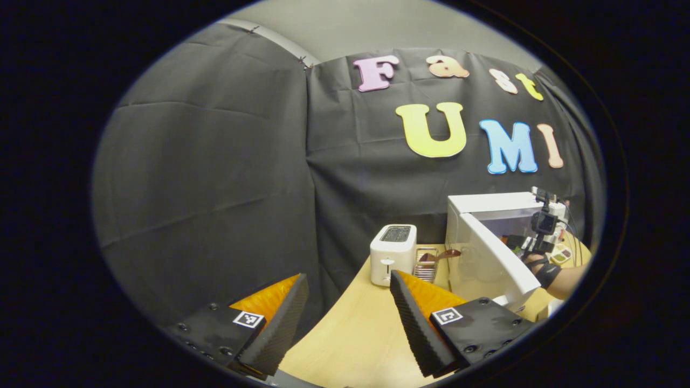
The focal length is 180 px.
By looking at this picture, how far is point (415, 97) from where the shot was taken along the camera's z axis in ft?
2.364

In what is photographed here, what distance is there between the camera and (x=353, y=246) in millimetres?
919

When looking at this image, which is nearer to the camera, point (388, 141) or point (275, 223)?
point (275, 223)

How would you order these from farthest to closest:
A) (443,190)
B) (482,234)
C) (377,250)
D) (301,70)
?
(301,70) > (443,190) > (377,250) > (482,234)

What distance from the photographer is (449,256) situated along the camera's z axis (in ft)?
1.258

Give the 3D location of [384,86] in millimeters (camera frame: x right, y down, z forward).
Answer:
(217, -719, 780)

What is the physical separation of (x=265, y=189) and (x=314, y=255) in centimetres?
46.4

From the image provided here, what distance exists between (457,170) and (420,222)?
34.1cm

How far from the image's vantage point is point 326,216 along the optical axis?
94.9cm

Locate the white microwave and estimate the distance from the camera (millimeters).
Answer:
[488,215], 363 millimeters

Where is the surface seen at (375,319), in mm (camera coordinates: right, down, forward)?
(77, 366, 341)

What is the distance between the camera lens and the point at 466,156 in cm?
66.4

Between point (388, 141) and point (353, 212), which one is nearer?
point (388, 141)

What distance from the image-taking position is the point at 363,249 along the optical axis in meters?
0.900

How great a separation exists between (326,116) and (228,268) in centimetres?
96.5

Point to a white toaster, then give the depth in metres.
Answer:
(393, 253), 0.462 metres

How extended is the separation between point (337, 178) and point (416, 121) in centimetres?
53.1

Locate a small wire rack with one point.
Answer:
(427,264)

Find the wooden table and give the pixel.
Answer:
[356,334]

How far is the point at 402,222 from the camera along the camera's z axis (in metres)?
0.803

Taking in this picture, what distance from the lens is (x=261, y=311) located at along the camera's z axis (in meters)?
0.071
